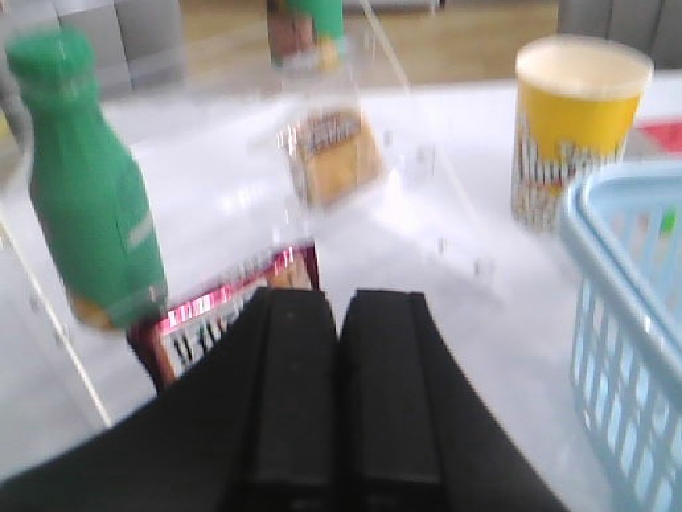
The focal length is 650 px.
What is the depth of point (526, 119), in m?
0.61
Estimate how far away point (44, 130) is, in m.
0.36
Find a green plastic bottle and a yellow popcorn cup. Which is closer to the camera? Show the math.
Green plastic bottle: at (89, 191), depth ≈ 37.5 cm
Yellow popcorn cup: at (611, 72), depth ≈ 60.5 cm
Depths: 37.5 < 60.5
Closer to the camera: green plastic bottle
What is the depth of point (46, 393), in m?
0.53
